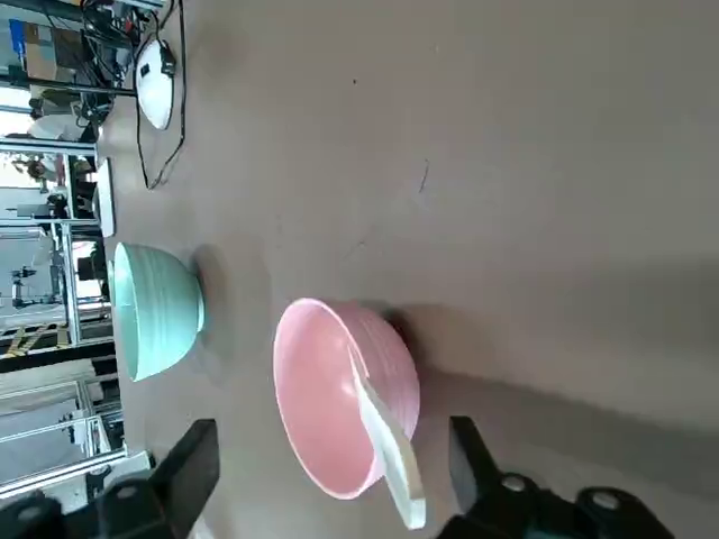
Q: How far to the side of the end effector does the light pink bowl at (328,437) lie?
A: Left 0.5 inches
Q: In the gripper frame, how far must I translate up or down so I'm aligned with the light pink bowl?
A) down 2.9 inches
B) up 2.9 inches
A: A
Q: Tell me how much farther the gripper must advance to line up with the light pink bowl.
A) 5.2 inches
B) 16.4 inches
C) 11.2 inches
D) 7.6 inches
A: A
